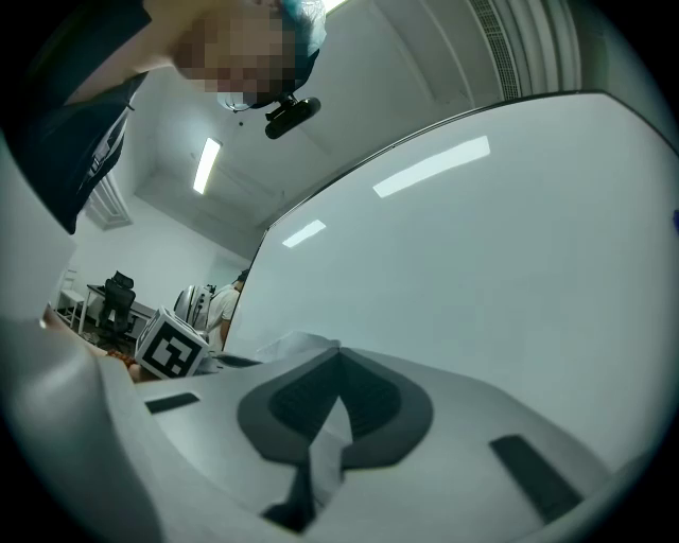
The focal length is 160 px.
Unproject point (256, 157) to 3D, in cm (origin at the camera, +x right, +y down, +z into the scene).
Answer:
(-128.0, -172.9, 199.3)

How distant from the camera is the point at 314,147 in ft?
6.115

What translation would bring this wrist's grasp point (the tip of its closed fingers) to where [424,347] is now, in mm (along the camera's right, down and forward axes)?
(78, 12, 12)

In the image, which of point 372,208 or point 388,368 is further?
point 372,208

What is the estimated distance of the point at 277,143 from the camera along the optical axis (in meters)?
1.795

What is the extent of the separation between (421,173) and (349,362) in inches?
10.21

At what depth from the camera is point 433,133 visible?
0.223 metres

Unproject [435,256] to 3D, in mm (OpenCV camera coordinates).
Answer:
(95, -14, 146)

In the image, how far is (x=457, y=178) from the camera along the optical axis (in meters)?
0.158

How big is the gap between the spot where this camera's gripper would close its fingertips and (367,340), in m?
0.064

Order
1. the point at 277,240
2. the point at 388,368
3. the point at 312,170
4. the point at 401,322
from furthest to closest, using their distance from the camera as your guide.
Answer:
the point at 312,170, the point at 277,240, the point at 401,322, the point at 388,368

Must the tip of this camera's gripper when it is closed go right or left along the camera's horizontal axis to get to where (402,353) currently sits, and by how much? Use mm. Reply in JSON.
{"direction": "right", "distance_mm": 63}

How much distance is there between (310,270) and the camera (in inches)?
11.31

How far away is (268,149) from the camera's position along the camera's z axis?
6.127ft

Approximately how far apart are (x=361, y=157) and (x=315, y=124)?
0.743m

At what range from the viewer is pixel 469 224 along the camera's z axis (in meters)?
0.132

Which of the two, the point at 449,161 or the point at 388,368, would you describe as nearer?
the point at 388,368

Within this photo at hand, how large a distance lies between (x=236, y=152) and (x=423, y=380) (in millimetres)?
3059

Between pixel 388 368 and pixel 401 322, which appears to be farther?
pixel 401 322

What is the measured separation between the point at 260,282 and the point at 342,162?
7.480 ft

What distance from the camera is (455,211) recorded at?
0.147m

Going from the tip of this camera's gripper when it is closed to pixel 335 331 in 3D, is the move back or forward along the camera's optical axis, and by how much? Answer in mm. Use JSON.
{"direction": "forward", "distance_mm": 83}

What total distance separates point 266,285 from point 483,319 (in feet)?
1.433

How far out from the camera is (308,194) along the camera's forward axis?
2.758m

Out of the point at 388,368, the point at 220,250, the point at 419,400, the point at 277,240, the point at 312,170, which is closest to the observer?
the point at 419,400

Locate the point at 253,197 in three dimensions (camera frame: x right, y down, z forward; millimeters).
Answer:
(-1752, -1467, 2846)

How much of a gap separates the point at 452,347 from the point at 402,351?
4.3cm
